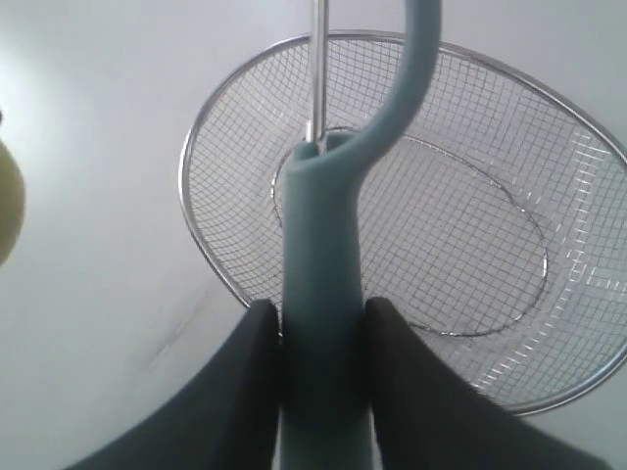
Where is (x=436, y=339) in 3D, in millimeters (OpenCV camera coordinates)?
(82, 83, 321)

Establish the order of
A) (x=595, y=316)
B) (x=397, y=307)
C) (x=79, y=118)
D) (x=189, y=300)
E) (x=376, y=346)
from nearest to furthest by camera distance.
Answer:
(x=376, y=346), (x=595, y=316), (x=397, y=307), (x=189, y=300), (x=79, y=118)

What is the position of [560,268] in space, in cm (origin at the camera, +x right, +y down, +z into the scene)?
(16.1, 3.6, 31.6)

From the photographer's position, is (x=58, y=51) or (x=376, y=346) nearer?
(x=376, y=346)

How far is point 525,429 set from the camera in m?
0.064

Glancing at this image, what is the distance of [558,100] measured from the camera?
29.1 centimetres

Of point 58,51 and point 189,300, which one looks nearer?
point 189,300

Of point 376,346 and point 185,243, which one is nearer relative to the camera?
point 376,346

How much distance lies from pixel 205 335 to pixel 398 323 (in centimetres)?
29.9

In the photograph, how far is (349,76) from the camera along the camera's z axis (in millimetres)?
388

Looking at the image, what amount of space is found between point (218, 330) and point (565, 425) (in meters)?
0.238

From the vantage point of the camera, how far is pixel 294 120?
0.391 metres

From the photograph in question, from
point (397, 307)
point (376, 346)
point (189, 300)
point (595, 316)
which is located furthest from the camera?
point (189, 300)

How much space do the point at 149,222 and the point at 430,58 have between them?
13.68 inches

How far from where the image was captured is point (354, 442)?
104 millimetres

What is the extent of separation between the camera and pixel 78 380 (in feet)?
1.272

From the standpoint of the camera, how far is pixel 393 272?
0.342 m

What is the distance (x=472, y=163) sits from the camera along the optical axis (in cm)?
35.3

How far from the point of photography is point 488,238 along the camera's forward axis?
13.09 inches

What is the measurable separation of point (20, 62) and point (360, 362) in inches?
22.12

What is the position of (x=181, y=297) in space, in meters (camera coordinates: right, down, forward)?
(-0.104, 0.067, 0.386)

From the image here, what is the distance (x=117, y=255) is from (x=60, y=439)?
5.77 inches

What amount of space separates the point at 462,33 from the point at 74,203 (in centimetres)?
36.5
